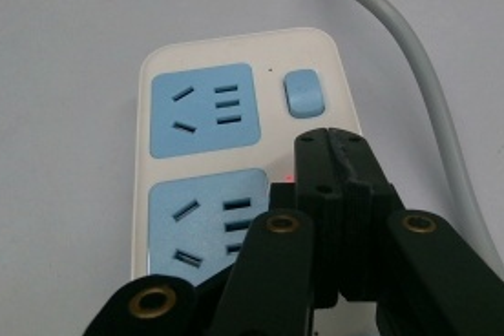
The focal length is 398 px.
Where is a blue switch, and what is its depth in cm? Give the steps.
Position in the image: (306, 92)
Opposite edges: (287, 96), (321, 90)
Size in the image = √((321 - 287)² + (96 - 90)²) = 35 px
Actual size ≈ 1.1 cm
Distance = focal length × actual size / size in the image = 398 × 1.1 / 35 = 12.5 cm
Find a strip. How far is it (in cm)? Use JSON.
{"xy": [188, 52], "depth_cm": 14.1}
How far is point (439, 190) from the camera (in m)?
0.14
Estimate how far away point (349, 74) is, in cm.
17.1
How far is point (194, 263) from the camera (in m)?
0.10
